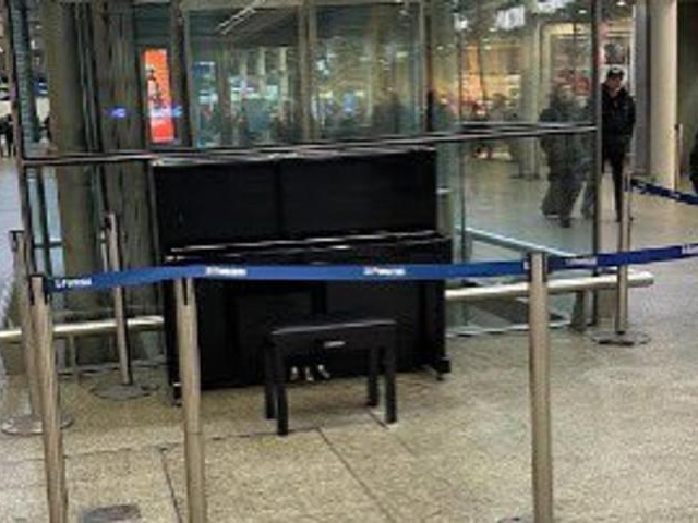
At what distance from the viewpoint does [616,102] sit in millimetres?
13185

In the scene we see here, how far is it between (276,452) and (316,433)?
320 mm

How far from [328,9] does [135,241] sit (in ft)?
6.89

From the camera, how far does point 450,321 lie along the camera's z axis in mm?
7582

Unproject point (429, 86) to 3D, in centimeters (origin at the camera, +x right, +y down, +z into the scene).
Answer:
(54, -118, 744)

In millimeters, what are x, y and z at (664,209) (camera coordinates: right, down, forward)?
(4210, -691, 14612)

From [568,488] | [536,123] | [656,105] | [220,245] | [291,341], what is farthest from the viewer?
[656,105]

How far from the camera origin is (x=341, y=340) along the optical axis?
212 inches

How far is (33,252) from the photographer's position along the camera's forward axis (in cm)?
686

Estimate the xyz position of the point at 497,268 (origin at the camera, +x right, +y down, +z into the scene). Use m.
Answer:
(0.57, 0.03, 4.19)

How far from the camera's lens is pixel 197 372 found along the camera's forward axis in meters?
3.91

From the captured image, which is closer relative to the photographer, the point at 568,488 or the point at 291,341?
the point at 568,488

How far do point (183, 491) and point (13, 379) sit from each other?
255cm

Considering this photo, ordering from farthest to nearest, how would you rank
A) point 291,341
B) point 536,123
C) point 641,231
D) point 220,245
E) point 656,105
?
point 656,105
point 641,231
point 536,123
point 220,245
point 291,341

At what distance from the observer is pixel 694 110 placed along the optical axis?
65.9ft

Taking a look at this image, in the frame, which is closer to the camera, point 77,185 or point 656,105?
point 77,185

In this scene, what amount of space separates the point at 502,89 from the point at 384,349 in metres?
3.17

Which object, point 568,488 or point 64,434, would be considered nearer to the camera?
point 568,488

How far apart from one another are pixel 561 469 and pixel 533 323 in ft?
3.42

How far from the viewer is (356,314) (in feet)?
18.6

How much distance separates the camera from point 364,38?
7.71 metres

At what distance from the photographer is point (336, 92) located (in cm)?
770

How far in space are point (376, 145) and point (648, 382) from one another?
84.5 inches
